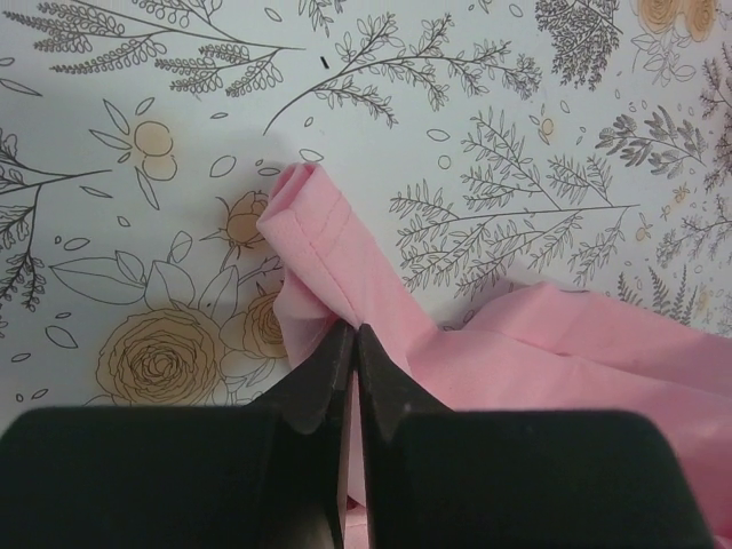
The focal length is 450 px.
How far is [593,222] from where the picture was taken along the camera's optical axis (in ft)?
0.786

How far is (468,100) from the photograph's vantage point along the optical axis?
0.183m

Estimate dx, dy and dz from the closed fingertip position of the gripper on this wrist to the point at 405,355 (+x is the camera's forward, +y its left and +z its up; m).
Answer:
(0.035, -0.021, -0.013)

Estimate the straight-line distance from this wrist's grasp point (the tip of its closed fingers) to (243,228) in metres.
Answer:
0.051

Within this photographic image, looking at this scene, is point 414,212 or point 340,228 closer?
point 340,228

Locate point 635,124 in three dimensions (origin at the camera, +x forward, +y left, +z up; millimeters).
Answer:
(238, -149, 83)

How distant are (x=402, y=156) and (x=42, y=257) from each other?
12.4 centimetres

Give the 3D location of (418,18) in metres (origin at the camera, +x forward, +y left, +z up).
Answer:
(0.164, -0.022, 0.096)

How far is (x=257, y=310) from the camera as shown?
0.160 metres

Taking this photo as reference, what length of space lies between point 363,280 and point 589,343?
0.158m

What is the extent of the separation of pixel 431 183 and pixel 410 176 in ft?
0.037

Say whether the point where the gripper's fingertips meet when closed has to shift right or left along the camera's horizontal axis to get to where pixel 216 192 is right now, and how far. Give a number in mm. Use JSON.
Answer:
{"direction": "left", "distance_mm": 44}

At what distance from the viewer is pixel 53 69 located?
117mm

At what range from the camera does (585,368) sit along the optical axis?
0.240 m

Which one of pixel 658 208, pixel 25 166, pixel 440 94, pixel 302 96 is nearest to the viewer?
pixel 25 166

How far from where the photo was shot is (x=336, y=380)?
0.094 metres

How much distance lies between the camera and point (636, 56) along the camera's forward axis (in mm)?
226

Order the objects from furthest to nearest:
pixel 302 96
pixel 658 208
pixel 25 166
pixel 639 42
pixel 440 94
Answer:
pixel 658 208
pixel 639 42
pixel 440 94
pixel 302 96
pixel 25 166

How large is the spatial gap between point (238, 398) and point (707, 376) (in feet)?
0.830

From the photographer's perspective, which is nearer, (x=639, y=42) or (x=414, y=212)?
(x=414, y=212)

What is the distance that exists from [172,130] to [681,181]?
0.290m

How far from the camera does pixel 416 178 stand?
18.0 cm

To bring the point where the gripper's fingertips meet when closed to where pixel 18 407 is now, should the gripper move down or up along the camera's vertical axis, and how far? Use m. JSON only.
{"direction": "down", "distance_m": 0.020}

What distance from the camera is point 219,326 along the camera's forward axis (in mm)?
154

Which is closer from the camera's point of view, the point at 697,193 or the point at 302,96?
the point at 302,96

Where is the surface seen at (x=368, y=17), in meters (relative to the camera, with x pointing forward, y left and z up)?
(0.155, -0.004, 0.091)
